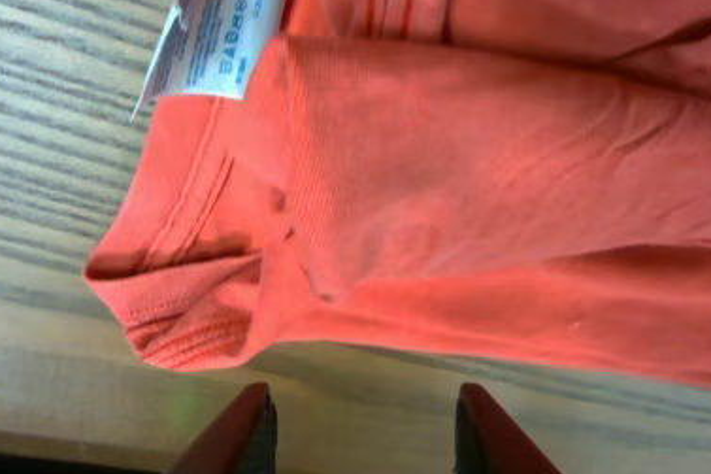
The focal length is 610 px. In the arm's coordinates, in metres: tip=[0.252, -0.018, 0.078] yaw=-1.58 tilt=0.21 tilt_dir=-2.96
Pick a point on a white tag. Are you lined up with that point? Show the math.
White tag: at (225, 14)
Going straight down, the gripper lands at: (354, 112)
Offset right in the picture ≈ -0.029 m
Offset up in the picture ≈ 0.033 m
Picture right, in the arm's axes = (cos(yaw), sin(yaw)) = (cos(-1.58), sin(-1.58)) = (-0.009, -1.000)
Picture up, in the arm's axes = (-sin(yaw), cos(yaw)) = (1.000, -0.009)
Move = offset right * picture right + offset up * picture up = -0.029 * (-0.009, -1.000) + 0.033 * (1.000, -0.009) = (0.033, 0.029) m
Target = tip + move = (0.252, -0.018) + (0.033, 0.029) = (0.285, 0.011) m
Length of the move = sqrt(0.033^2 + 0.029^2) = 0.044 m
Lined up (within 0.02 m)? 0.044 >= 0.02, so no
